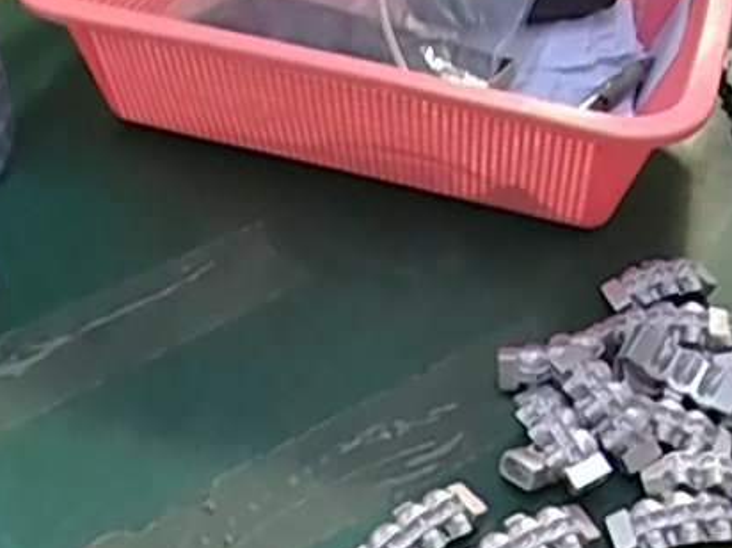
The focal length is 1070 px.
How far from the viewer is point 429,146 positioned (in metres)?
0.452

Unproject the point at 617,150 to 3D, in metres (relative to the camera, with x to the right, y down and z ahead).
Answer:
(0.099, -0.048, 0.414)

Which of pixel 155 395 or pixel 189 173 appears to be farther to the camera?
pixel 189 173

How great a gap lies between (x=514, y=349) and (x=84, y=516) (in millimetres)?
161

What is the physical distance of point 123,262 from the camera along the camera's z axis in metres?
0.457

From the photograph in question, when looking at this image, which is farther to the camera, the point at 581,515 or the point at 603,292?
the point at 603,292

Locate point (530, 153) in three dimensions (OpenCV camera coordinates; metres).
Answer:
(0.067, -0.049, 0.430)

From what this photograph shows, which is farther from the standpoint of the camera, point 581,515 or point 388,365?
point 388,365

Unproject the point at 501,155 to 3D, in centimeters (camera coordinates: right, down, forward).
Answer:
(5.6, -4.9, 43.9)

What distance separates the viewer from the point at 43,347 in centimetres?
42.2

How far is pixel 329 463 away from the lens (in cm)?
38.4

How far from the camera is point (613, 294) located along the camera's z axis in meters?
0.433

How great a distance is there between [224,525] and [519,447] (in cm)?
10.4

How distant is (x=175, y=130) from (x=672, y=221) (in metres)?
0.235

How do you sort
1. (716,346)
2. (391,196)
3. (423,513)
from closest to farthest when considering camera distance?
(423,513)
(716,346)
(391,196)

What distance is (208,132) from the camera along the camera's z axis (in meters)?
0.500

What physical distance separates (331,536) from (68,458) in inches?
3.85

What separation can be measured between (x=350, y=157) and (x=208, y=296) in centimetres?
9.1

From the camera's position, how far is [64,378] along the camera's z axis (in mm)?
410

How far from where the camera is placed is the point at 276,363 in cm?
41.5

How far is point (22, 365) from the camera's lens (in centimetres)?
41.5

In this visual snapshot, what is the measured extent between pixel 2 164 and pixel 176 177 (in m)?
0.078

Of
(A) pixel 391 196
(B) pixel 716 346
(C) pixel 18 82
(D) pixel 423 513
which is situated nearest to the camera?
(D) pixel 423 513
